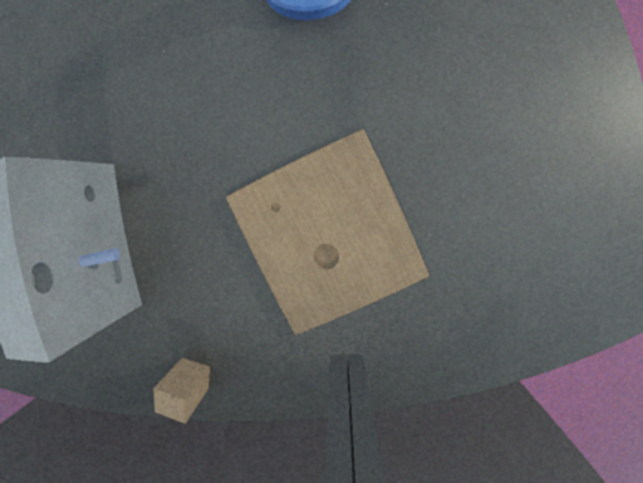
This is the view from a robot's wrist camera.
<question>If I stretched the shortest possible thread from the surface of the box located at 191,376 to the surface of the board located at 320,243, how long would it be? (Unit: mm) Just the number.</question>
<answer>103</answer>
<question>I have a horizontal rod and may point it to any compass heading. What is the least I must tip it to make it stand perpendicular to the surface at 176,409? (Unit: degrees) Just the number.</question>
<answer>90</answer>
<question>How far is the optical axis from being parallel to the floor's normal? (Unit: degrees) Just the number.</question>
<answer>9</answer>
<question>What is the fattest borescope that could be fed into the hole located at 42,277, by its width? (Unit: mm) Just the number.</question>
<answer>23</answer>
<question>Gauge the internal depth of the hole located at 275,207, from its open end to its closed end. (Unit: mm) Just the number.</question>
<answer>4</answer>
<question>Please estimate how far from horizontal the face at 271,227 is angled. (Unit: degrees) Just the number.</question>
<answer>0</answer>
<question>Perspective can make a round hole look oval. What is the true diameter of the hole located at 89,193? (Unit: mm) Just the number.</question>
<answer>16</answer>
